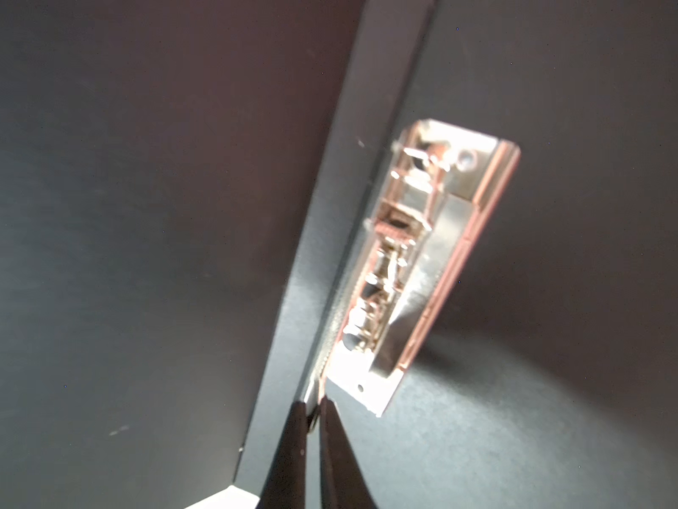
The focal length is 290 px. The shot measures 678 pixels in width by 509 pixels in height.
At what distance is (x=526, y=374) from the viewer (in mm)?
93

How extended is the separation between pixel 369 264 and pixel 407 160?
3.5 centimetres

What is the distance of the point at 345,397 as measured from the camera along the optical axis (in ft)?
0.396

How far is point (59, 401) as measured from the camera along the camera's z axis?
80 millimetres

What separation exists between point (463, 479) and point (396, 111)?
0.121 meters

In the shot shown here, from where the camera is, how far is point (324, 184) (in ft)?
0.340

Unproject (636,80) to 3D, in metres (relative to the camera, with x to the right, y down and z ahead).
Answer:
(0.066, -0.036, 0.071)

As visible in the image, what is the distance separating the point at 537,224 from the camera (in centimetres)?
8.4

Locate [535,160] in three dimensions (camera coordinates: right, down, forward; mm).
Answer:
(51, -23, 80)

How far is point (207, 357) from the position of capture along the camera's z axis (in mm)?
111

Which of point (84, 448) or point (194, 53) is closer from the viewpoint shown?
point (194, 53)

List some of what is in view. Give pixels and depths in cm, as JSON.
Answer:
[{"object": "metal clip", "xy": [424, 264], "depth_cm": 9.7}]

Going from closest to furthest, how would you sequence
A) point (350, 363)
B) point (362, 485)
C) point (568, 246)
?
point (362, 485) → point (568, 246) → point (350, 363)

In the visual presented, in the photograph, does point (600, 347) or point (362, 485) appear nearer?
point (362, 485)

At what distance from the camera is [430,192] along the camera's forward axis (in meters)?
0.091

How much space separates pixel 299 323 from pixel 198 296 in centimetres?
4.3

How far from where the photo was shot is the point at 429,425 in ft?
0.359

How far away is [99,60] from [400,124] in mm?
78
